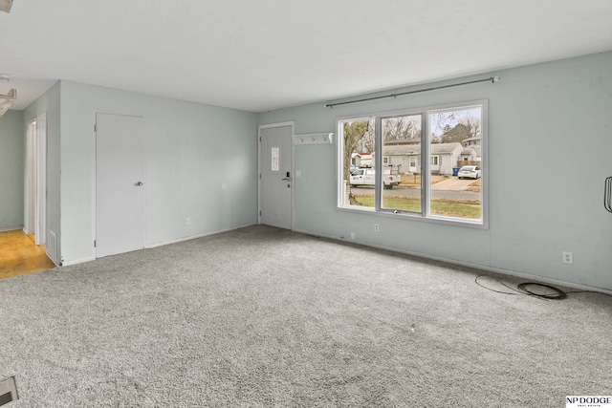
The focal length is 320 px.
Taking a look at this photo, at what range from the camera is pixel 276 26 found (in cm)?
253

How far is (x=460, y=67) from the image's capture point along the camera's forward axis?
11.8 ft

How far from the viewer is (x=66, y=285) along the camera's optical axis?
137 inches

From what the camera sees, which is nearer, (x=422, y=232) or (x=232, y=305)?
(x=232, y=305)

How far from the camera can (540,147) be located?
3486 millimetres

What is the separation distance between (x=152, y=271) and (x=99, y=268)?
76cm

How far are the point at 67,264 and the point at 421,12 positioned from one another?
4.91 metres

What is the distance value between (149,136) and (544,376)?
5.38 m

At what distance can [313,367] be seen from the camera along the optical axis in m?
2.06

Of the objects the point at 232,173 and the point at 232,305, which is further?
the point at 232,173

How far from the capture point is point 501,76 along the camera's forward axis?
12.1 ft

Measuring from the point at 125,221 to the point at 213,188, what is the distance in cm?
164

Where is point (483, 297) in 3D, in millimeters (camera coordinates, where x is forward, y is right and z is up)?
(3139, 1748, -923)

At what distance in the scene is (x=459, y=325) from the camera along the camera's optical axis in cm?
260

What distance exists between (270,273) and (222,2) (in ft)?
9.14

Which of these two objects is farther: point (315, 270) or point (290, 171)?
point (290, 171)

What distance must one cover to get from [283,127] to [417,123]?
269cm

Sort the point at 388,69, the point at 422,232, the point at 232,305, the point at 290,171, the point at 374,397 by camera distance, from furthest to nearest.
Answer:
the point at 290,171, the point at 422,232, the point at 388,69, the point at 232,305, the point at 374,397

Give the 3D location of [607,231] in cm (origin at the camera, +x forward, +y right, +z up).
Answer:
(317, 300, -28)

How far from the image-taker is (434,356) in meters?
2.17

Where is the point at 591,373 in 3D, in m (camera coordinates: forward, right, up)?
(1.99, 1.78, -1.06)

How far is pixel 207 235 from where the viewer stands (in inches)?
231

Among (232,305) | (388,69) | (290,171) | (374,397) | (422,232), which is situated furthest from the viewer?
(290,171)
